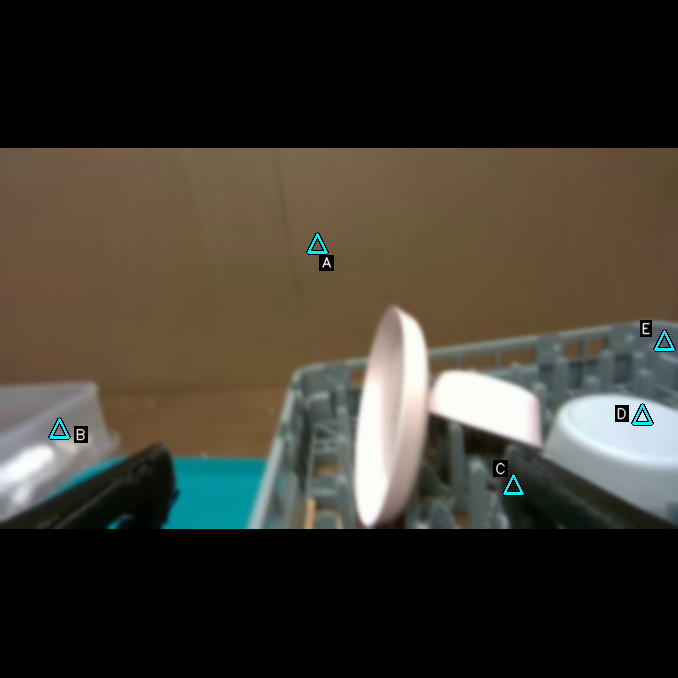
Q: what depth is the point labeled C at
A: It's about 89 mm away.
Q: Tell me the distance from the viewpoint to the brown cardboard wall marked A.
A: Around 558 mm.
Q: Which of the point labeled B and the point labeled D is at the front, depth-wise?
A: That would be the point labeled D.
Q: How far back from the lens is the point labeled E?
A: It's about 428 mm away.
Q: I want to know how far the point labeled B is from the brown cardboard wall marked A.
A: Approximately 447 mm.
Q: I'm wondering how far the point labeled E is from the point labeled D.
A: Around 226 mm.
